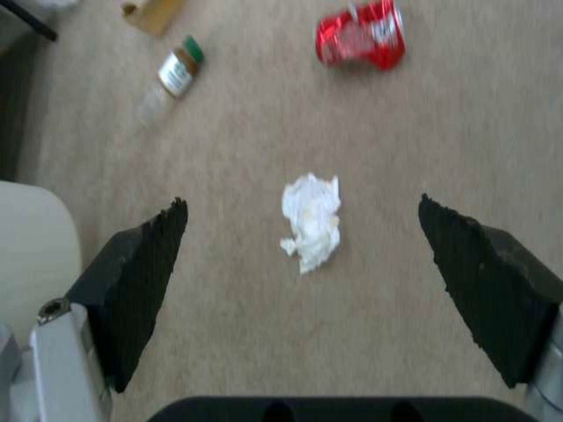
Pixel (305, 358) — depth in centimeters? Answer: 40 centimeters
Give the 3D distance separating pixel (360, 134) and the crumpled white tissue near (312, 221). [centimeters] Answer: 12 centimeters
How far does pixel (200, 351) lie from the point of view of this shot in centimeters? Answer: 47 centimeters
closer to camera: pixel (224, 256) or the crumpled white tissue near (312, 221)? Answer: the crumpled white tissue near (312, 221)
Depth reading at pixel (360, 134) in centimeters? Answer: 42 centimeters
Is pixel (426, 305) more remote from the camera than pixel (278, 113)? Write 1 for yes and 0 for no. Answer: 0
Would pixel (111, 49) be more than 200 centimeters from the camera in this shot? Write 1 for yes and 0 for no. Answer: 0
